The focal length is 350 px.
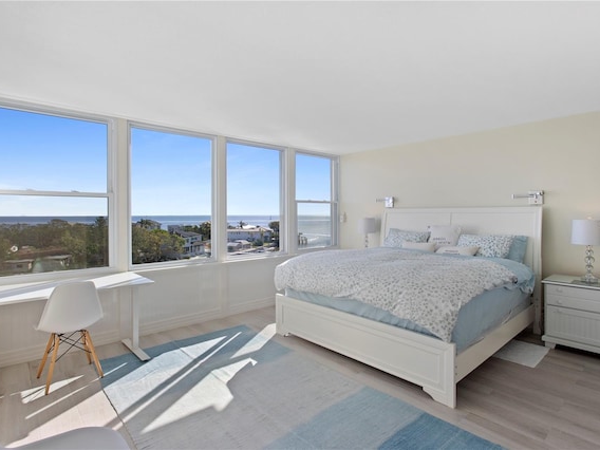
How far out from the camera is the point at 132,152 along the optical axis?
392cm

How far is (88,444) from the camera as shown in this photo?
135 cm

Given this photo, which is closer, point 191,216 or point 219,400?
point 219,400

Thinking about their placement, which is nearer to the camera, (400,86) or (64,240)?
(400,86)

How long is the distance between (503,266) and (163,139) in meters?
3.93

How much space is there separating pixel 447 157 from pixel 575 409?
128 inches

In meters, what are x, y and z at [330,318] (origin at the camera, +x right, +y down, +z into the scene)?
(0.28, 0.87, 3.22)

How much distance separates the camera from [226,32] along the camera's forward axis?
2019mm

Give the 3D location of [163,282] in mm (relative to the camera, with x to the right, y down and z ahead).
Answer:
(-1602, 674, 4033)

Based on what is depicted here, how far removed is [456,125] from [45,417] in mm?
4686

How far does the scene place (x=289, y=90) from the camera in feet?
9.65

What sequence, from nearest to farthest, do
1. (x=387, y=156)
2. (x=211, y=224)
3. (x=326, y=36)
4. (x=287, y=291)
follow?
(x=326, y=36) → (x=287, y=291) → (x=211, y=224) → (x=387, y=156)

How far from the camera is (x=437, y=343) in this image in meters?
2.44

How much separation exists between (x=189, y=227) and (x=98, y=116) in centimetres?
157

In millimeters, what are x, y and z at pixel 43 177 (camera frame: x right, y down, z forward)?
(-2484, -456, 3332)

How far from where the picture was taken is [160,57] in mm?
2324

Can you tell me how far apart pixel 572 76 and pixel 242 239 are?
3939 millimetres

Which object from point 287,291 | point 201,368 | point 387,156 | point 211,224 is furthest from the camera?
point 387,156

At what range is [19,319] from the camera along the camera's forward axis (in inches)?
123

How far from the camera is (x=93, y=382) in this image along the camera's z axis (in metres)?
2.74

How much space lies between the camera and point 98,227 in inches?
145

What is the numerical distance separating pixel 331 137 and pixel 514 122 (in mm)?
2175

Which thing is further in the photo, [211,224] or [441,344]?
[211,224]
